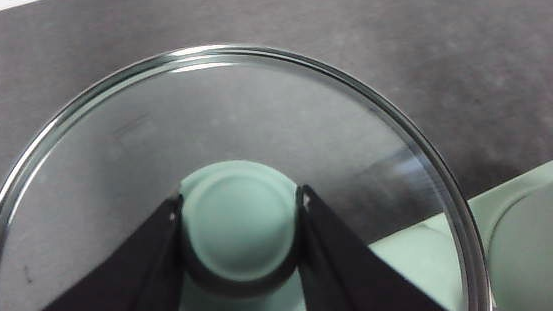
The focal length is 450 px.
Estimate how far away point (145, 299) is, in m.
0.082
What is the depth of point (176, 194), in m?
0.116
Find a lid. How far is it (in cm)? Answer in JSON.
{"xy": [65, 230], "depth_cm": 35.5}
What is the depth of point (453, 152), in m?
0.448
